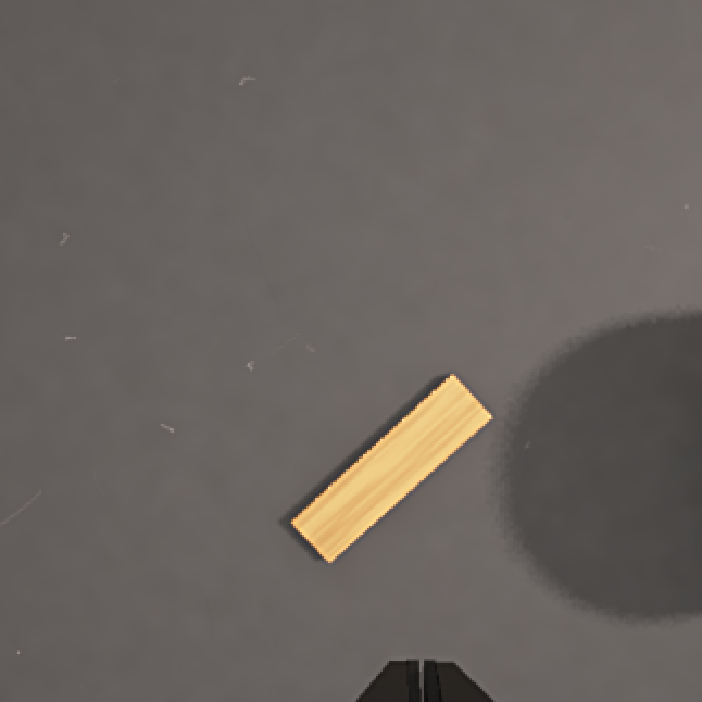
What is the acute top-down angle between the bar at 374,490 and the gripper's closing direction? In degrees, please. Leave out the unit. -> 43
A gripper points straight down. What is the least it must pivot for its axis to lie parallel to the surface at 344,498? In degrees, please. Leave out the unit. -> 90
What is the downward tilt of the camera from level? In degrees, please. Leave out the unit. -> 83
